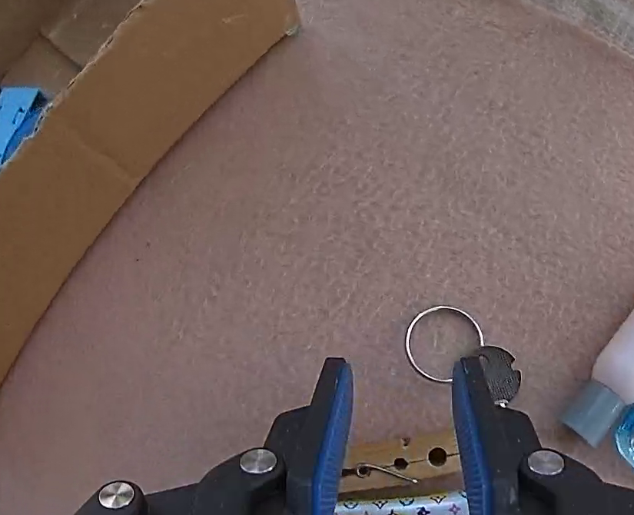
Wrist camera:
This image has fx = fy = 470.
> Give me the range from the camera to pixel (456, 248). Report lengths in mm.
153
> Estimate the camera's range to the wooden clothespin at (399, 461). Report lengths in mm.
129
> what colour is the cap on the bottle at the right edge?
the cap is a greyish blue.
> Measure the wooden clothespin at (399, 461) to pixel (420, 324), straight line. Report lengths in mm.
44
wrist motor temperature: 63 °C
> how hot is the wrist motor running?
63 °C
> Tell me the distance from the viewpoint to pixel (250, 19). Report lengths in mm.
166
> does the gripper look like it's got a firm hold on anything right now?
no, its jaws are open
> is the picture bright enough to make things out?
yes, it's well lit
